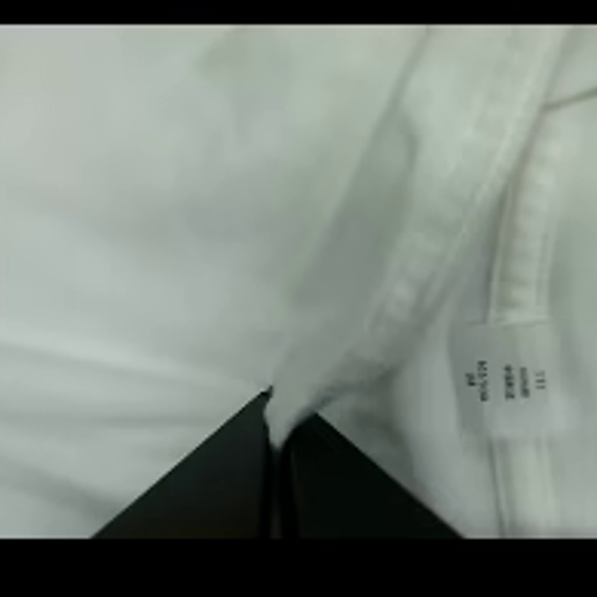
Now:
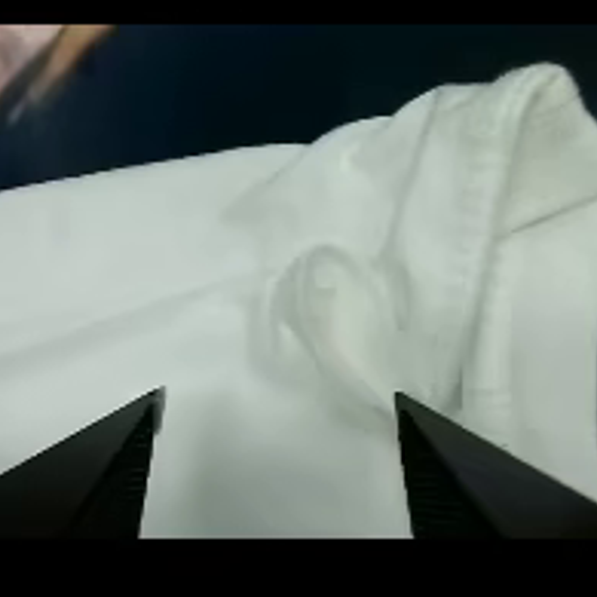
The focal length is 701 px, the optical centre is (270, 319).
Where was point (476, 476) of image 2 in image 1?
on the gripper
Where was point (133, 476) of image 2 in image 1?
on the gripper
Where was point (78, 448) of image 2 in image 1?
on the gripper
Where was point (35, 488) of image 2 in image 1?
on the gripper
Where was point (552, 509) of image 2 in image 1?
on the gripper
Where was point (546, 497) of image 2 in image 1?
on the gripper
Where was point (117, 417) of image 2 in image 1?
on the gripper
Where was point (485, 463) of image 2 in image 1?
on the gripper
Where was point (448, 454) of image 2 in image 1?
on the gripper
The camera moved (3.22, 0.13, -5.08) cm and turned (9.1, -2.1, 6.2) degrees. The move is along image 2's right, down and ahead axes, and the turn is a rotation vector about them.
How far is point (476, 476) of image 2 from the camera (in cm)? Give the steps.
Same point in image 1: it moves with the camera, so can't triangulate
Depth ~ 14.8 cm
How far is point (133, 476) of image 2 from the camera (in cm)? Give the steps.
Same point in image 1: it moves with the camera, so can't triangulate
Depth ~ 17.8 cm
